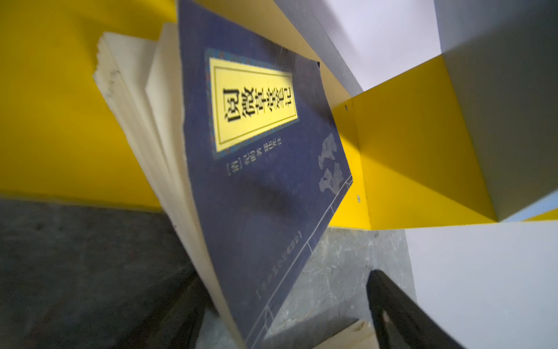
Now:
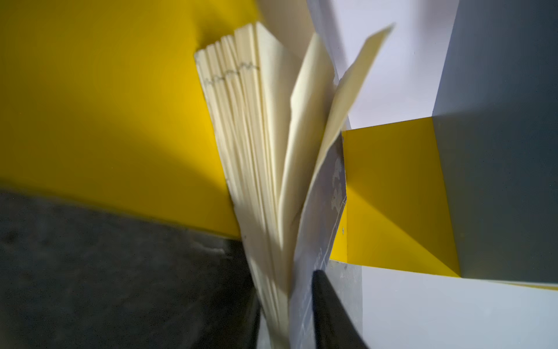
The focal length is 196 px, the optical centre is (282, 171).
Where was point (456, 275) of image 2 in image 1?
[491, 220]
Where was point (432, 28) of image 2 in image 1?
out of view
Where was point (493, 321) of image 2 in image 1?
out of view
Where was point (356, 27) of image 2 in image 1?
out of view
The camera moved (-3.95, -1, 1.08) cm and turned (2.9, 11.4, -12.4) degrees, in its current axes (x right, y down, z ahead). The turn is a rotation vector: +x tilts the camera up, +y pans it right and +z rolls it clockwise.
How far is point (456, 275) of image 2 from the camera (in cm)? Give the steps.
In image 1: (491, 220)
Lens distortion: small, but non-square pixels can throw off triangulation
Estimated depth ≈ 20.7 cm
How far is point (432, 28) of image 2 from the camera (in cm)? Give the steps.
In image 1: out of view, so can't triangulate
Estimated depth ≈ 32.8 cm
